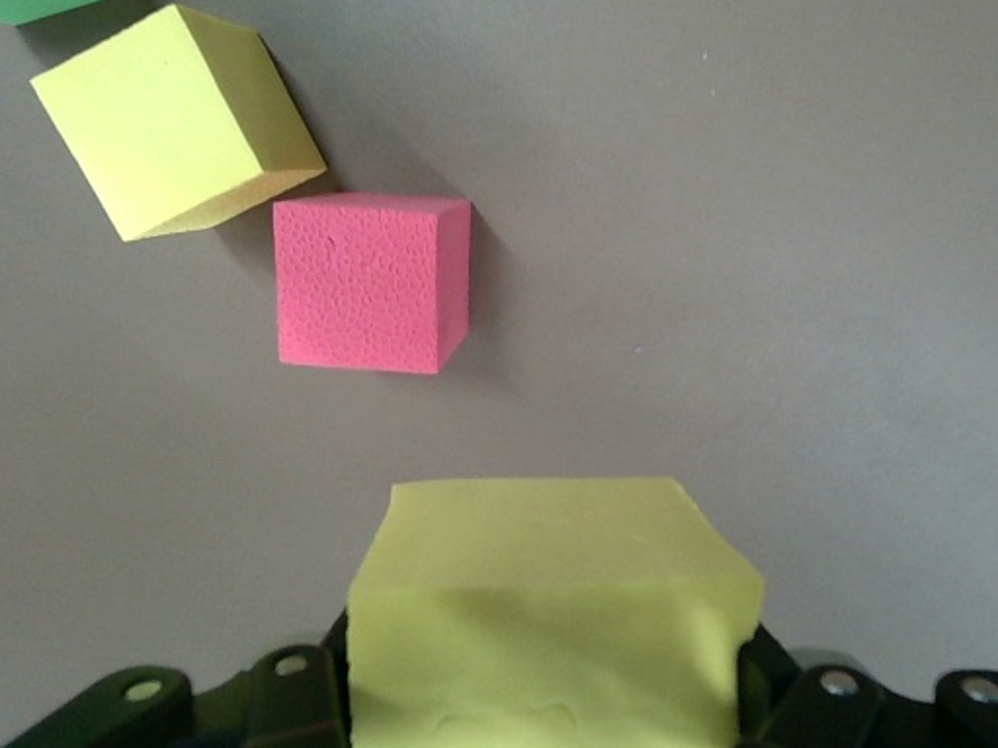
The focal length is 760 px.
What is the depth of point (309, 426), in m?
0.353
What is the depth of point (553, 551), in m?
0.125
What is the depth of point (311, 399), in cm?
35.0
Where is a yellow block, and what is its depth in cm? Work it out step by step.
Position in the image: (551, 627)
Opposite edges: (350, 636), (750, 636)
Apparent size = 750 - 350 = 400 px
True size ≈ 6.2 cm
Distance = focal length · true size / apparent size = 760 · 6.2 / 400 = 11.8 cm
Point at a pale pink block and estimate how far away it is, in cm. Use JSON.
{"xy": [370, 266], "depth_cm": 27.3}
